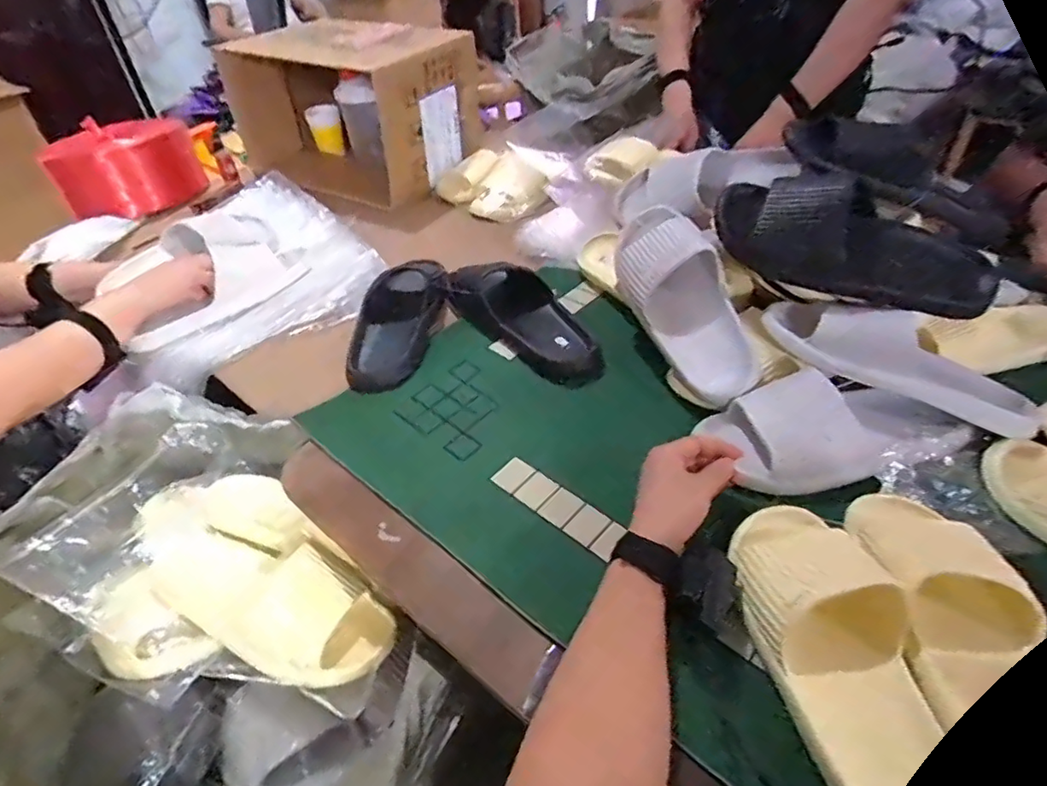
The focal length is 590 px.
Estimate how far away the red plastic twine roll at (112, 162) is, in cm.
117.2
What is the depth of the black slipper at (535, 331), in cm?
76.3
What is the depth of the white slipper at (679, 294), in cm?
68.3
